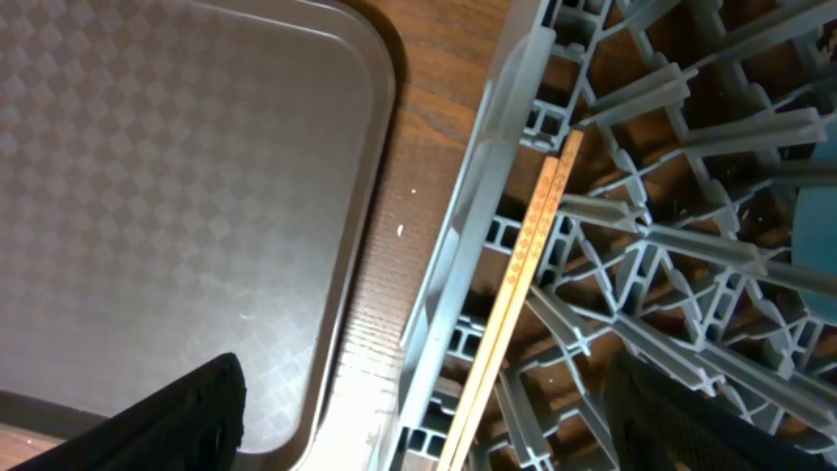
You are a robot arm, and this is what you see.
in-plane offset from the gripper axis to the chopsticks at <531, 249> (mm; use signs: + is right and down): +63, +34
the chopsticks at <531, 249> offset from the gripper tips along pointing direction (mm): 137
